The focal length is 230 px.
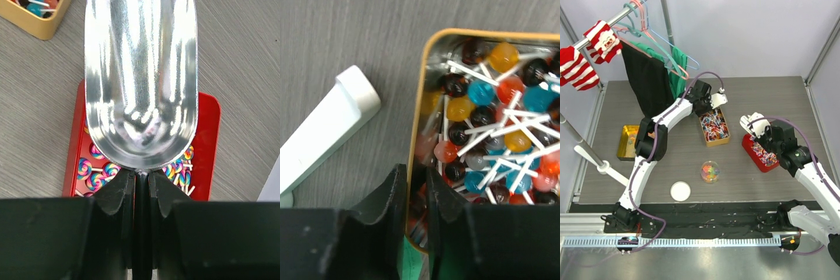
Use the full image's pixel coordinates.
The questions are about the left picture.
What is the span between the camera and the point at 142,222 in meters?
0.096

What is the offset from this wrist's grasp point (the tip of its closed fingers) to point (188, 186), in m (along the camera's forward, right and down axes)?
(0.185, 0.069, 0.050)

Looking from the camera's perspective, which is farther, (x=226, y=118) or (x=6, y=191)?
(x=226, y=118)

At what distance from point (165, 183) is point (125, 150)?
0.097 ft

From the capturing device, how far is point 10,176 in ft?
0.852

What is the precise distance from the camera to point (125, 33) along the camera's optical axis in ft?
0.375

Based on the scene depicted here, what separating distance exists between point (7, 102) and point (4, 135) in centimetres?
3.6

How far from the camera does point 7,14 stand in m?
0.238

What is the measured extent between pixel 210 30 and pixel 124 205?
0.375m

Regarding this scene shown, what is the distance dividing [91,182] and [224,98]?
0.260m

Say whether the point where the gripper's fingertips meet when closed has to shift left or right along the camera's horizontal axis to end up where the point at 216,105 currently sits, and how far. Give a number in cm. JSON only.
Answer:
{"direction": "right", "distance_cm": 10.2}

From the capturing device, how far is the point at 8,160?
0.848ft

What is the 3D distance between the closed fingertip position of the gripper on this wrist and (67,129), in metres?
0.165

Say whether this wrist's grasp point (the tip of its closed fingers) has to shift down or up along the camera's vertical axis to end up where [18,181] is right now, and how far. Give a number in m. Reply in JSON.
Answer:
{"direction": "down", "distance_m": 0.029}

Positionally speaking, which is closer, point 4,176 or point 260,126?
point 4,176

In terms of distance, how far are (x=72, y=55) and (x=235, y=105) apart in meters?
0.281

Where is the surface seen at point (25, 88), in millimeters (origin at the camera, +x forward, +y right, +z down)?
(263, -131, -59)

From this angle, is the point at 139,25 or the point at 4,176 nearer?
the point at 139,25

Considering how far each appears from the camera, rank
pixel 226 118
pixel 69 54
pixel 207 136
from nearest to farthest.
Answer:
pixel 69 54 → pixel 207 136 → pixel 226 118

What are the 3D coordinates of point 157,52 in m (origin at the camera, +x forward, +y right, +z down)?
(0.115, 0.009, -0.044)

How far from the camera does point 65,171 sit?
11.18 inches

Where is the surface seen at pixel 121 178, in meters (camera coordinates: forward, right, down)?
(0.110, -0.009, 0.018)

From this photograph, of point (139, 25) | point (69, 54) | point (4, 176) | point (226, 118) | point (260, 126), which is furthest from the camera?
point (260, 126)

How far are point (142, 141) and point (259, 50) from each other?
16.12 inches

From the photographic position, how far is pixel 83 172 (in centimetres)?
28.4

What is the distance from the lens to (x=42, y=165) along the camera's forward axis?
0.895ft

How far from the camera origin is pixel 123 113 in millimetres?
122
